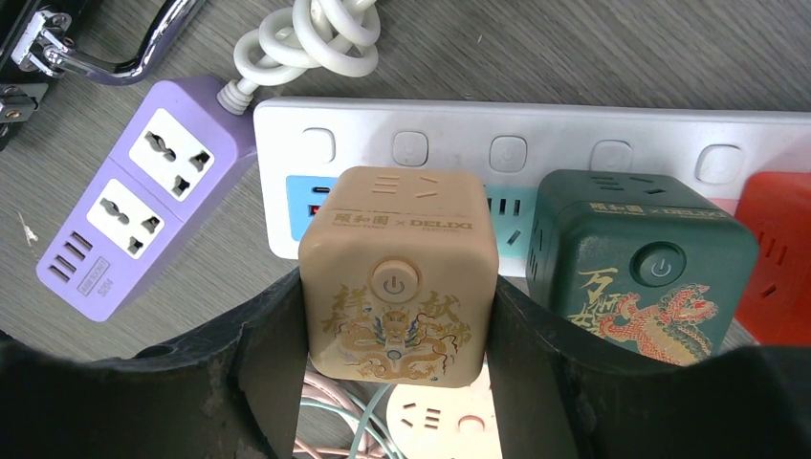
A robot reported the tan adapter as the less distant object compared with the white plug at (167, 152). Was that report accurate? Yes
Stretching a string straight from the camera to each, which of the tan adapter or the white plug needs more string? The white plug
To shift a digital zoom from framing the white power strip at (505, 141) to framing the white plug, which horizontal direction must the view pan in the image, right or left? Left
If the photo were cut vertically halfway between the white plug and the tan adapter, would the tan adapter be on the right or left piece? Right
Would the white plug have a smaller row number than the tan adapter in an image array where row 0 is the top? Yes
